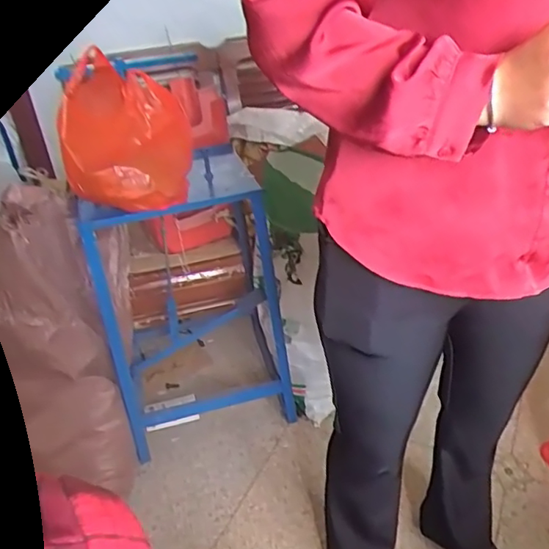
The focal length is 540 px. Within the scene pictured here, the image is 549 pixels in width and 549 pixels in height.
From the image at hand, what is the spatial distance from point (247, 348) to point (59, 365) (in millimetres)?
907

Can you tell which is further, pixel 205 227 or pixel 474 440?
pixel 205 227

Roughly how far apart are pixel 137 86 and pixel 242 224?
2.943 ft

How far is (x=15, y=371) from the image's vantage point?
4.180ft

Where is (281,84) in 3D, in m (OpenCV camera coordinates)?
(0.007, -0.190, 0.538)

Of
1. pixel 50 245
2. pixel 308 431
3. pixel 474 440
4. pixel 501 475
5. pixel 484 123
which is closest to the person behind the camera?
pixel 484 123

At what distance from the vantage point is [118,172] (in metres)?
1.138

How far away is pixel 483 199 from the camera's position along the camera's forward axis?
56.9 centimetres

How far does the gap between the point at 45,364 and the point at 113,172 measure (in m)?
0.491

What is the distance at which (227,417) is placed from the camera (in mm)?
1705

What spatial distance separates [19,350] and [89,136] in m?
0.519

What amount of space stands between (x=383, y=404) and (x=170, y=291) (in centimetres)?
128.2

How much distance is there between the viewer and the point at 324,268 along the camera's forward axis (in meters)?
0.713

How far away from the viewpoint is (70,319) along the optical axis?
4.103ft

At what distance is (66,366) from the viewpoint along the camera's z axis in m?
1.296

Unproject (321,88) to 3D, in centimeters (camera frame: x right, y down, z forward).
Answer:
(4.6, -17.9, 51.9)

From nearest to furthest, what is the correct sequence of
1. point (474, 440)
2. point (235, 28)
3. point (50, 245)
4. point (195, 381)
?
point (474, 440)
point (50, 245)
point (195, 381)
point (235, 28)

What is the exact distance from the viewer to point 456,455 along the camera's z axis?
103.5 cm

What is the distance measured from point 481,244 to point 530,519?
100.5cm

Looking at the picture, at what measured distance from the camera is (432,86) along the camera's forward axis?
456 mm

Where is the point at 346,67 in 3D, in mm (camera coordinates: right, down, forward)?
(66, -188, 491)

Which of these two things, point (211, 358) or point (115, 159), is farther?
point (211, 358)

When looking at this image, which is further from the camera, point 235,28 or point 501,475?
point 235,28
